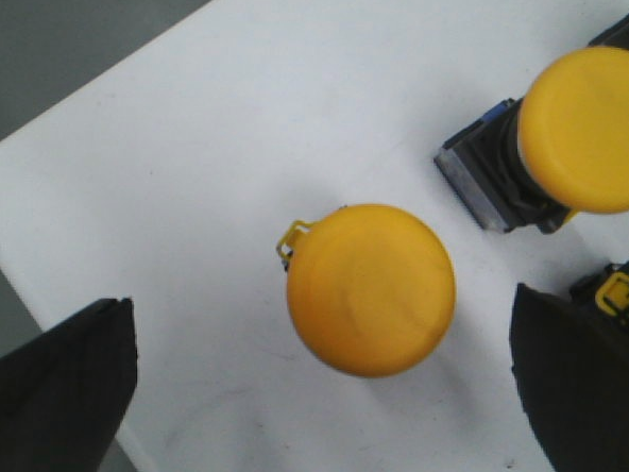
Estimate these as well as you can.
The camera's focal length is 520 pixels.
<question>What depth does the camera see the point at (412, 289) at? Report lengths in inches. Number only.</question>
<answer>4.5</answer>
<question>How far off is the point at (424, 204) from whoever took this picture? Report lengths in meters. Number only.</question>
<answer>0.190</answer>
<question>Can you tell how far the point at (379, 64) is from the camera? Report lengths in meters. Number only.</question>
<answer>0.191</answer>
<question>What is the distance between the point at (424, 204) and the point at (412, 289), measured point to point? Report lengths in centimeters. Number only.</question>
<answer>8.1</answer>
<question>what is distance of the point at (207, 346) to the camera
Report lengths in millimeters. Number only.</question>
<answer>186</answer>
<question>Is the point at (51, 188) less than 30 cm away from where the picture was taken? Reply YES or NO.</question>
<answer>YES</answer>
